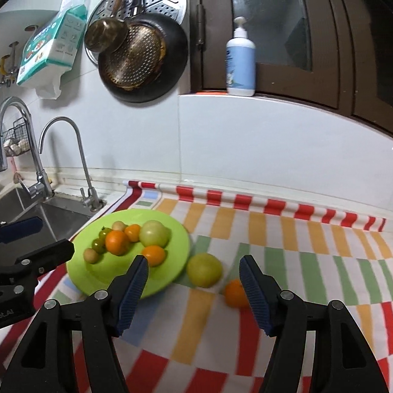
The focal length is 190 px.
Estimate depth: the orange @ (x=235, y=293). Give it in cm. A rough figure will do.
21 cm
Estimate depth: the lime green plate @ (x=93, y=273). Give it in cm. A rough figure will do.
25 cm
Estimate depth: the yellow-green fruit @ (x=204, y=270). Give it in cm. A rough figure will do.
23 cm
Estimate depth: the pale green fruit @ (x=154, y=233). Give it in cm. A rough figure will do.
29 cm
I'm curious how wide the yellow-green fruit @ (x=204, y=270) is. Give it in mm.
49 mm
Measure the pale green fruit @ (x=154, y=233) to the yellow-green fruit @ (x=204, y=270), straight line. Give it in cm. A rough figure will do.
11 cm
